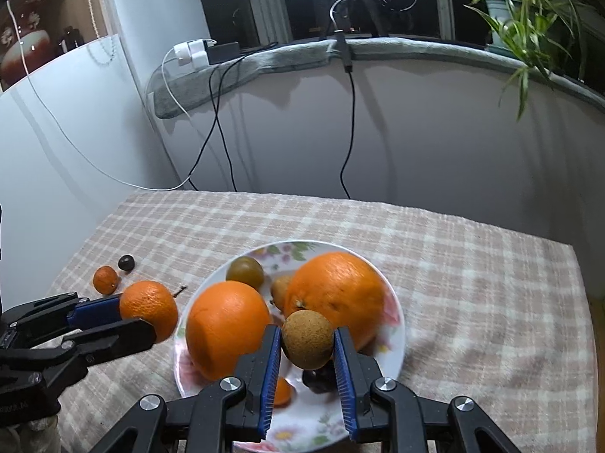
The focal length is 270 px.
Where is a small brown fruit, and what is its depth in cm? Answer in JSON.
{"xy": [305, 338], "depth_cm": 11.0}
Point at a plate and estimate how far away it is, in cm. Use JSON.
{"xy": [392, 352], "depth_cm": 16.3}
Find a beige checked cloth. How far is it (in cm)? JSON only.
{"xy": [474, 296], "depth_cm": 20.5}
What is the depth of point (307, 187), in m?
0.51
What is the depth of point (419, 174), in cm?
39.8
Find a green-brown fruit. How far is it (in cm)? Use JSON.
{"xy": [245, 270], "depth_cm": 21.1}
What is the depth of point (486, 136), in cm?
29.3
